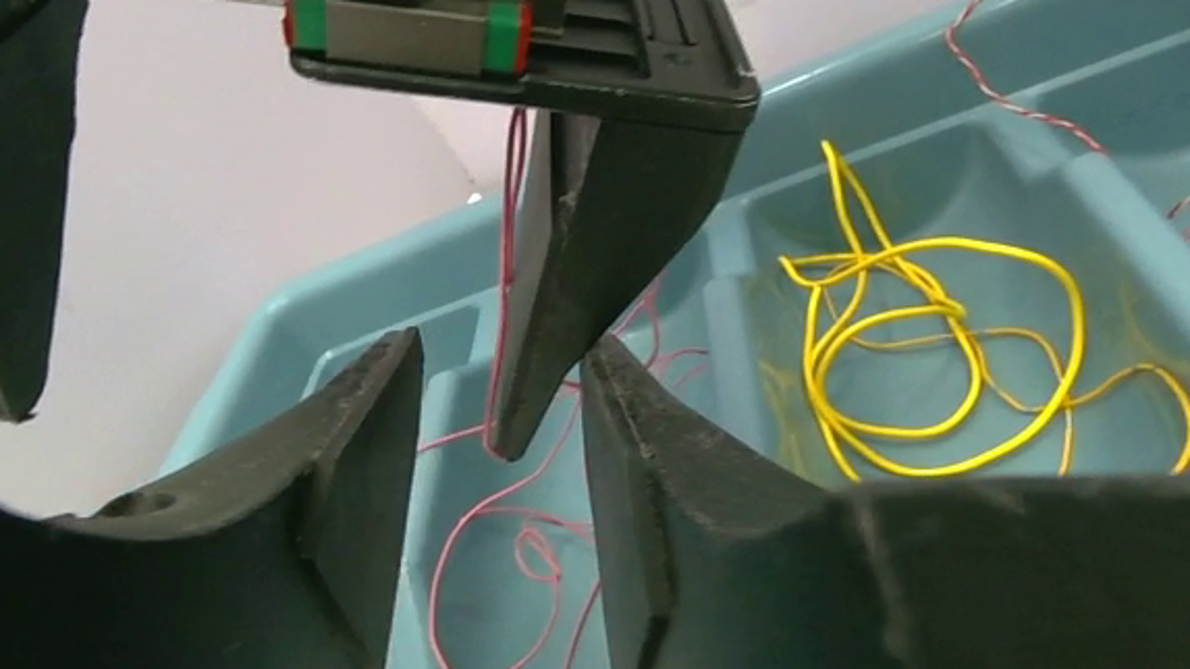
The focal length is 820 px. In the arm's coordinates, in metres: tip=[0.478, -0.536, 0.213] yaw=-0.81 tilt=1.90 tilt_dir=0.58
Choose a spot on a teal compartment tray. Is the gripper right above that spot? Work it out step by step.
Teal compartment tray: pixel (1087, 40)
Going straight down, the gripper lands at: (499, 343)
Gap right in the picture ≈ 0.196 m
Gap up in the picture ≈ 0.187 m
Picture right, in the arm's axes = (cos(yaw), sin(yaw)) = (cos(-0.81), sin(-0.81)) = (0.689, -0.724)
Picture up, in the arm's axes = (-sin(yaw), cos(yaw)) = (0.724, 0.689)
Move = gap right · picture right + gap up · picture up = 0.196 · (0.689, -0.724) + 0.187 · (0.724, 0.689) = (0.270, -0.013) m
Goal = tip + move = (0.478, -0.536) + (0.270, -0.013) = (0.748, -0.549) m
Length of the move = √(0.270² + (-0.013)²) = 0.270 m
Lined up (within 0.02 m)? 0.270 ≥ 0.02, so no
